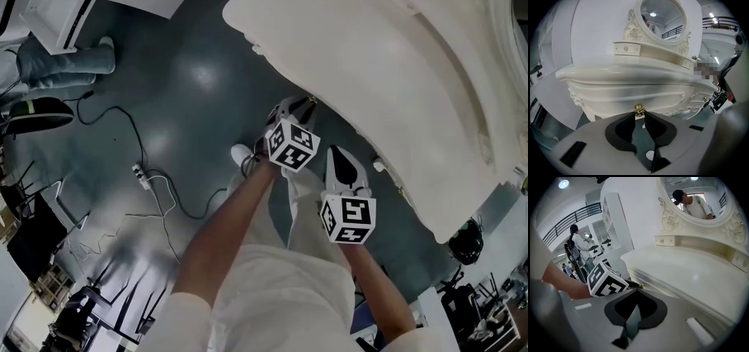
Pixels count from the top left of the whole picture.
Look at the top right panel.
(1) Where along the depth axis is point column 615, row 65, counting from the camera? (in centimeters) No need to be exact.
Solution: Estimated at 7 centimeters.
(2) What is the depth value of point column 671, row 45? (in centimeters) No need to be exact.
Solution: 34 centimeters, roughly.
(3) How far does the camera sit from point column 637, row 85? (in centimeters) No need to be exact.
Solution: Close to 10 centimeters.
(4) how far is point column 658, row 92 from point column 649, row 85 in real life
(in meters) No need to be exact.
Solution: About 0.03 meters apart.
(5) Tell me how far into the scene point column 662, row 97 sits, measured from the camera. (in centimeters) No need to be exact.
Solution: 12 centimeters, roughly.
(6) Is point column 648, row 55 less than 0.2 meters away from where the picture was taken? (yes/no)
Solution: No.
